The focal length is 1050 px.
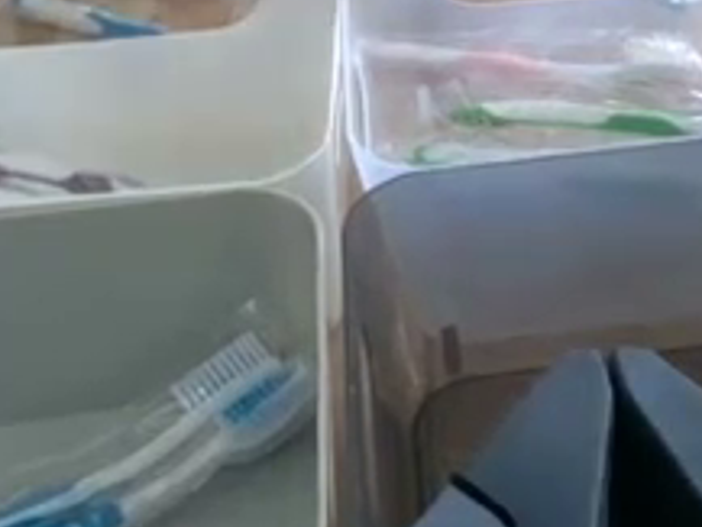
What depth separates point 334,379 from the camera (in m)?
0.266

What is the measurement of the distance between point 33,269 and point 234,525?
93 millimetres

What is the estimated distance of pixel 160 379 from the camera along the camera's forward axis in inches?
13.64

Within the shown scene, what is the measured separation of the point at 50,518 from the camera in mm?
306

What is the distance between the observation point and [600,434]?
0.274 feet

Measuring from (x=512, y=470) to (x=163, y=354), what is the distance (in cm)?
27.2

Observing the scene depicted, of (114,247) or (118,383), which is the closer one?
(114,247)

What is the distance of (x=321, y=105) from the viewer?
0.423m

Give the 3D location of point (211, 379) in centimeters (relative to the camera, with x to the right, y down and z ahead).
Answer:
(-3.9, 3.3, 31.8)

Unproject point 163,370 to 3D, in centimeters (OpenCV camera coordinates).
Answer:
(-5.7, 3.3, 34.3)

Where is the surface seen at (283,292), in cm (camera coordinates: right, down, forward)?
(-1.9, 0.8, 31.8)

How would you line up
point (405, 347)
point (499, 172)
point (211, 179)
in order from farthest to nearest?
point (211, 179) > point (405, 347) > point (499, 172)

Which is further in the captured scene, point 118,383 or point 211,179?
point 211,179

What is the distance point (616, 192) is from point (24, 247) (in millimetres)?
170

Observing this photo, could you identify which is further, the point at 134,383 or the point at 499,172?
the point at 134,383

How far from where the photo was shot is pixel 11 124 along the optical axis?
44.8cm

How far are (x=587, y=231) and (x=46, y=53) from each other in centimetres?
23.3

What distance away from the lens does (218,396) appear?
0.315m

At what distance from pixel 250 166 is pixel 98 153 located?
62 mm

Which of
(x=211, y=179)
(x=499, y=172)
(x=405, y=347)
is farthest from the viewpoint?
(x=211, y=179)

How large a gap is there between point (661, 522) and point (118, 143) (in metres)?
0.394

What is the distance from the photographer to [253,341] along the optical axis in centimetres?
32.6

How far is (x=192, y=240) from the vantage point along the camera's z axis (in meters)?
0.314
